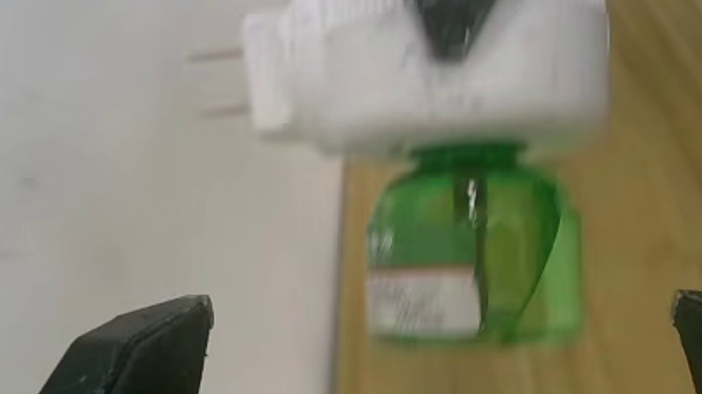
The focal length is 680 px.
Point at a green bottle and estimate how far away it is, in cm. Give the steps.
Position in the image: (473, 233)
Endpoints: (368, 243), (579, 243)
Size in pixels = 579 − 368 = 211 px
Real size ≈ 3.7 cm
Depth = focal length × real size / size in pixels = 680 × 3.7 / 211 = 11.9 cm
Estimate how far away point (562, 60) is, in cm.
10.5
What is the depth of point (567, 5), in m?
0.108
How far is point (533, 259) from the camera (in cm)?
11.3
